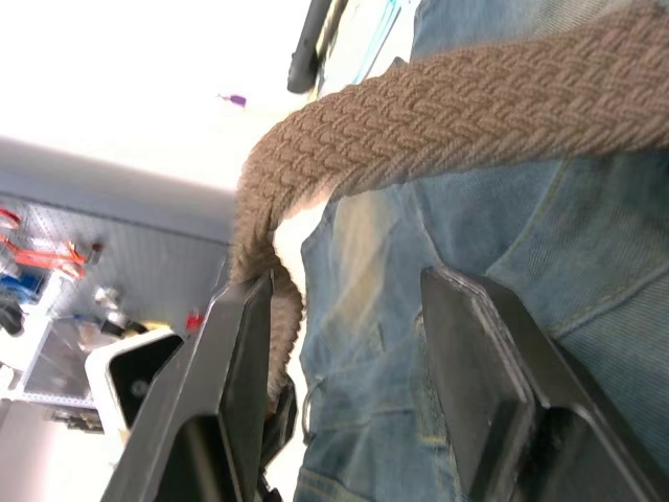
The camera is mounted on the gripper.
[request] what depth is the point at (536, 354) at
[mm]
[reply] about 61 millimeters
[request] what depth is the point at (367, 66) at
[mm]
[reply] about 479 millimeters
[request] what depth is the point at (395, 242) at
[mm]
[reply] about 278 millimeters
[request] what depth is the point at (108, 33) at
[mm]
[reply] about 705 millimeters
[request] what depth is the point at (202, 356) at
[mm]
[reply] about 65 millimeters
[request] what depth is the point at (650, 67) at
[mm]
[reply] about 72 millimeters
